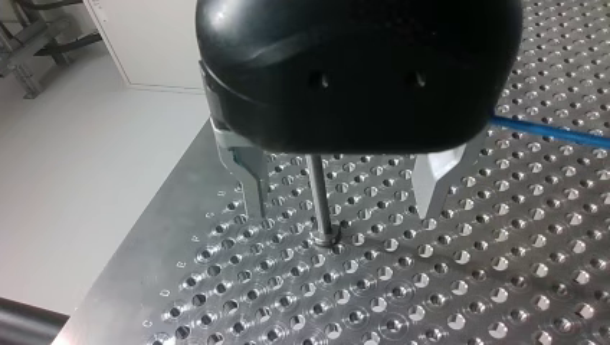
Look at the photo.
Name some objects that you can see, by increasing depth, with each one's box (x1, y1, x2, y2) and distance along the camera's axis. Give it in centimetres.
- metal rod: [306, 155, 338, 246]; 26.7 cm
- white cabinet: [86, 0, 203, 93]; 152.6 cm

